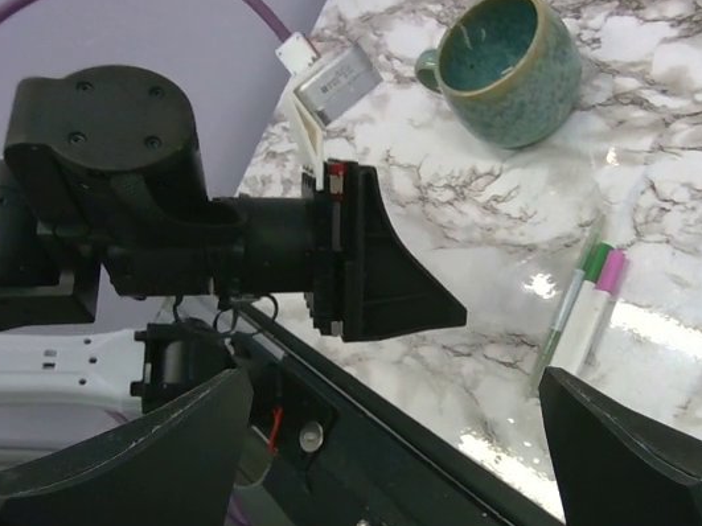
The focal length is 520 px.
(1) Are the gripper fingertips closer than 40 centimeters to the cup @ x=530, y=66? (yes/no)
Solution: Yes
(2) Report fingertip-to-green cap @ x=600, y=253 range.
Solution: 27.4 centimeters in a straight line.
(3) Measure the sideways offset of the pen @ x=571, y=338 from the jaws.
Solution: Best guess: 12.0 centimeters to the right.
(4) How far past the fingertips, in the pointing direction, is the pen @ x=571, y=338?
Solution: The pen @ x=571, y=338 is 14.4 centimeters ahead.
